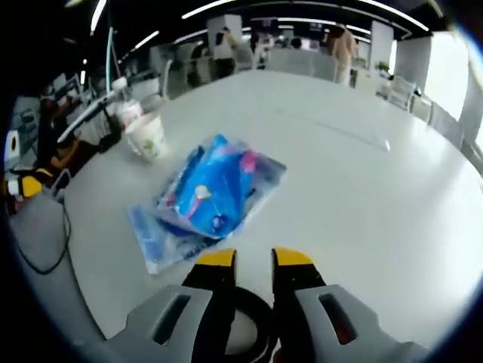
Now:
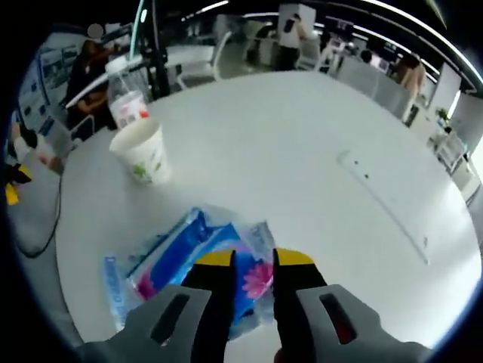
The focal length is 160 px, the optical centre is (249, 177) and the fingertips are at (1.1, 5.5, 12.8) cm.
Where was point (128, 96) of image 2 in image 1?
[131, 102]
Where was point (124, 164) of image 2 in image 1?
[138, 142]
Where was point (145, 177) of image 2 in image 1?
[153, 150]
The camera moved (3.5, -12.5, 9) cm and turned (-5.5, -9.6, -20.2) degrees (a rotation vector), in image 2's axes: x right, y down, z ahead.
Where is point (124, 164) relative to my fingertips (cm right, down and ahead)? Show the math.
In image 1: (138, 142)
Lens distortion: noticeable, but triangulation still works here
Corrected for the turn = (138, 142) rotated by (5.5, 9.6, 20.2) degrees = (190, 99)
Disparity in x = 190 − 124 = 66 px
Pixels from centre = 190 − 249 = -59 px
Depth = (focal length × move right − pixels from centre × move ahead) ÷ disparity = (160 × 3.5 − (-59) × 9) ÷ 66 = (560 − (-531)) ÷ 66 = 1091 ÷ 66 = 16.5 cm
Right of the camera ≈ -16.6 cm
Down from the camera ≈ -1.7 cm
Offset = (right, down, depth) − fingertips = (-16.6, -1.7, 16.5) − (1.1, 5.5, 12.8) = (-17.7, -7.2, 3.7) cm
If I closed now, would that point be between the fingertips? no
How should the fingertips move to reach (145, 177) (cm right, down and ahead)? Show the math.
In image 1: (153, 150)
Lens distortion: too large to triangulate
Estimated depth ≈ 17.9 cm
Right of the camera ≈ -13.7 cm
Down from the camera ≈ 0.0 cm
Offset = (right, down, depth) − fingertips = (-13.7, 0.0, 17.9) − (1.1, 5.5, 12.8) = (-14.8, -5.5, 5.1) cm
If I closed now, would that point be between the fingertips? no
